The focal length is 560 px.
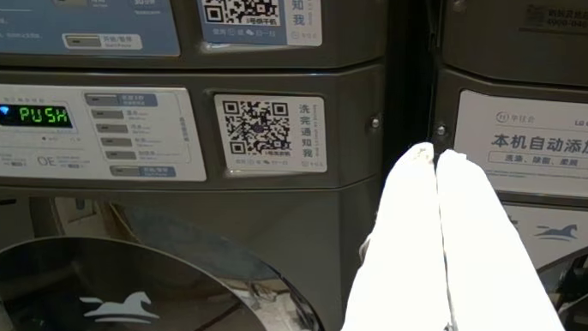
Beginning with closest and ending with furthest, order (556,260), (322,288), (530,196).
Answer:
(530,196) → (556,260) → (322,288)

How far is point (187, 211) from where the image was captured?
0.621m

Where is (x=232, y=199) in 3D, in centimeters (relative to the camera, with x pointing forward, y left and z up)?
(60.6, 6.1, -3.6)

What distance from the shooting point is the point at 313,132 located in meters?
0.549

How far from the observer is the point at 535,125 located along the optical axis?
495mm

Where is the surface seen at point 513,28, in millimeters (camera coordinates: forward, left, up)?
(446, -179, 112)

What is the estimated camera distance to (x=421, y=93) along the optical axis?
552 millimetres

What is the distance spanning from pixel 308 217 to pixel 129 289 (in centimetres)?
26.9

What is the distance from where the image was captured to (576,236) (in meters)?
0.561

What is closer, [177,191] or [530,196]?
[530,196]

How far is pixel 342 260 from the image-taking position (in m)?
0.663

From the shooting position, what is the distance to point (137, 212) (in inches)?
25.24

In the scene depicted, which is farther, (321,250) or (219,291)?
(219,291)

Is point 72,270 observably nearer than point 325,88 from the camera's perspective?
No

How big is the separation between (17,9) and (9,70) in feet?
0.211

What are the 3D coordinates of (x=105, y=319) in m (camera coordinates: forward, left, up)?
(0.783, 0.246, -0.205)

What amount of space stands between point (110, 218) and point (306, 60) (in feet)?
0.978

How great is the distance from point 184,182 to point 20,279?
309 millimetres

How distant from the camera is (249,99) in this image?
1.748ft

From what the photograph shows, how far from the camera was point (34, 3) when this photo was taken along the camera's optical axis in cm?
49.5

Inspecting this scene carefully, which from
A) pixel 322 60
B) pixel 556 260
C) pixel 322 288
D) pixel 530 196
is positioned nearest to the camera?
pixel 322 60

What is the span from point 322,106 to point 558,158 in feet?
0.749

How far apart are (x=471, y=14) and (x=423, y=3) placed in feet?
0.199
